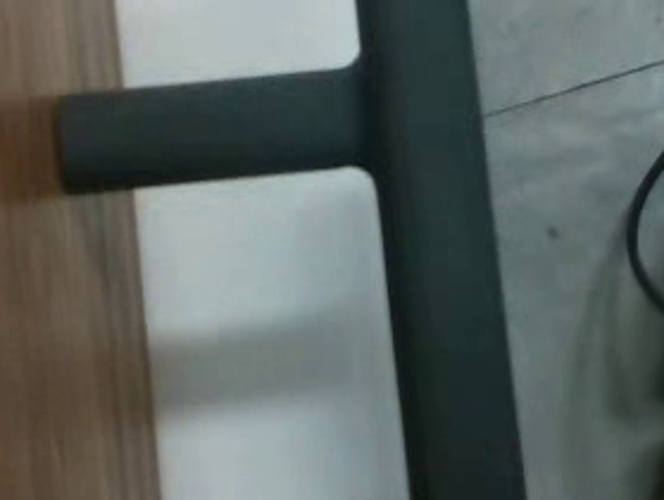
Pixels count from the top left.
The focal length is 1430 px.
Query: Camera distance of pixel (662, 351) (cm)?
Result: 82.3 centimeters
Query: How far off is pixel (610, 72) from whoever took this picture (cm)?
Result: 84.6 centimeters
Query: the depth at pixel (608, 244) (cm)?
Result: 83.3 centimeters
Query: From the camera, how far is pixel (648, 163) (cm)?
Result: 84.1 centimeters
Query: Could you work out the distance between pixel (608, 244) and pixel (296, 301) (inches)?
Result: 22.4 inches
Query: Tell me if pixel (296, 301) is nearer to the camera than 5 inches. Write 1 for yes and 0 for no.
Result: 0
